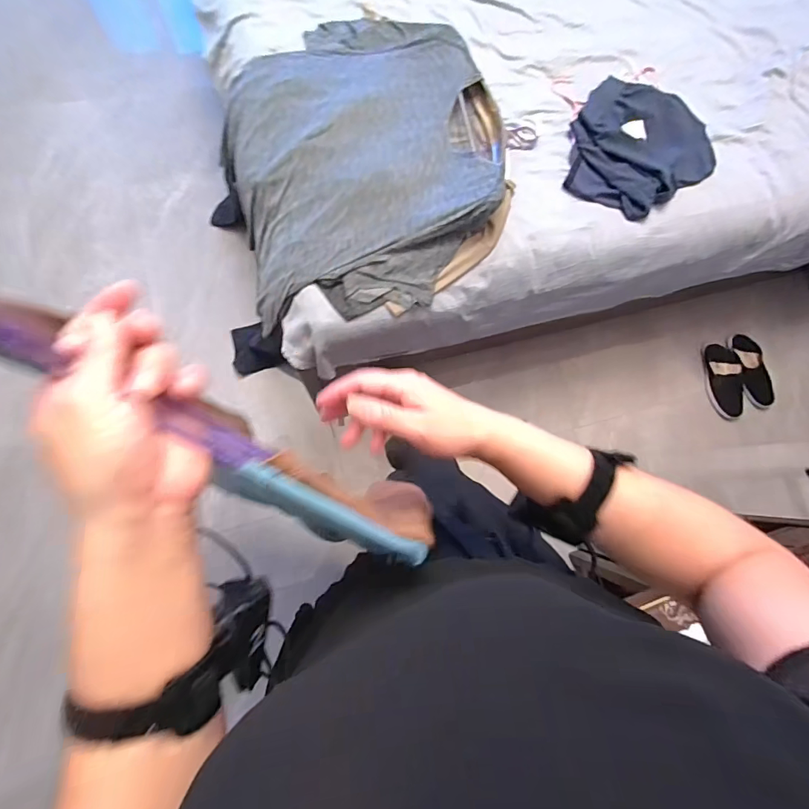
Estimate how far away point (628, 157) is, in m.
0.944
